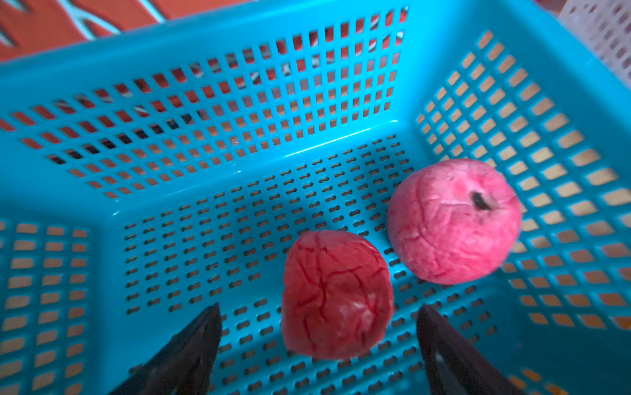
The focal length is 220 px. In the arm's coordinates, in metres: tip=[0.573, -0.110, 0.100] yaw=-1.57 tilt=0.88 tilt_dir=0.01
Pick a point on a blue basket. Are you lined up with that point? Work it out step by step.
Blue basket: at (194, 139)
Where the gripper would land if it went straight down: (319, 316)
Error right in the image ≈ -0.093 m
Error up in the image ≈ 0.107 m
Image right, in the arm's axes = (cos(yaw), sin(yaw)) = (cos(-1.57), sin(-1.57)) = (0.001, -1.000)
Image up, in the arm's axes = (-sin(yaw), cos(yaw)) = (1.000, 0.001)
Move = error right × image right + error up × image up = -0.093 × (0.001, -1.000) + 0.107 × (1.000, 0.001) = (0.107, 0.093) m
Goal = tip + move = (0.573, -0.110) + (0.107, 0.093) = (0.680, -0.017) m
Length of the move = √(0.107² + 0.093²) = 0.142 m
Lined up (within 0.02 m)? 0.142 ≥ 0.02, so no
